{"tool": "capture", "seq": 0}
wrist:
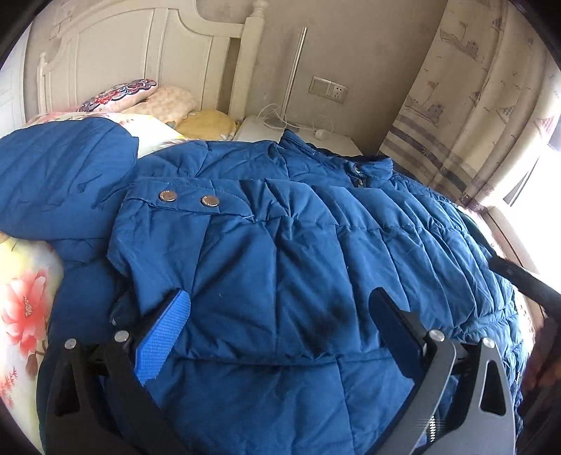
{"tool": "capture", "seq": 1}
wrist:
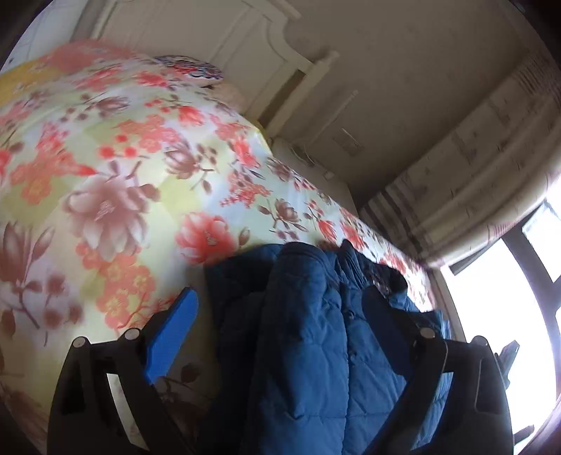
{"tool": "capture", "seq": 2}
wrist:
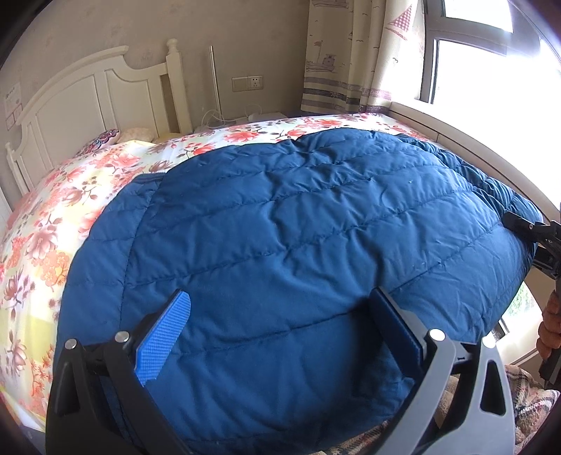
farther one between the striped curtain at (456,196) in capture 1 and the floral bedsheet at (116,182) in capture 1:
the striped curtain
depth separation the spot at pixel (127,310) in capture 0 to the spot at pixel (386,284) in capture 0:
4 cm
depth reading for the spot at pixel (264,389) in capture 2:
8 cm
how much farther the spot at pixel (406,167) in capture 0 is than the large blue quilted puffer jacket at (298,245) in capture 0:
56 cm
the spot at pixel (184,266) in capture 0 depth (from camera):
10 cm
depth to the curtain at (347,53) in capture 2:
66 cm
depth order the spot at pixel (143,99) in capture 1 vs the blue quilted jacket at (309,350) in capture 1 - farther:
the spot at pixel (143,99) in capture 1
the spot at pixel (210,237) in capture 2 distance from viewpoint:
14 cm
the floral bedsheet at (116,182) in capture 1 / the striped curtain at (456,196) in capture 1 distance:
108 cm
